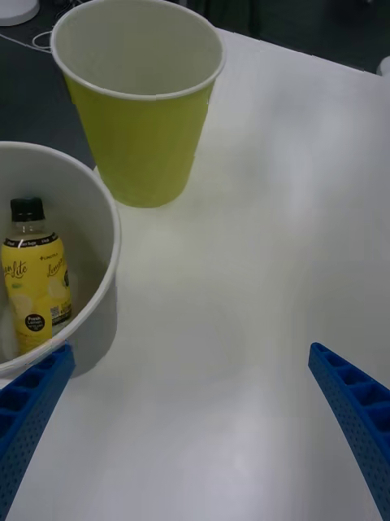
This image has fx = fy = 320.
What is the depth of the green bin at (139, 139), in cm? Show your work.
True size ≈ 19.4 cm
Edges: (81, 121), (223, 64)
Size in the image = √((223 - 81)² + (121 - 64)²) = 153 px
Depth = focal length · true size / size in the image = 320 · 19.4 / 153 = 40.6 cm
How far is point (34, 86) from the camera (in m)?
1.733
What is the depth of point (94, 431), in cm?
39.2
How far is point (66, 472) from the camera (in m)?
0.369
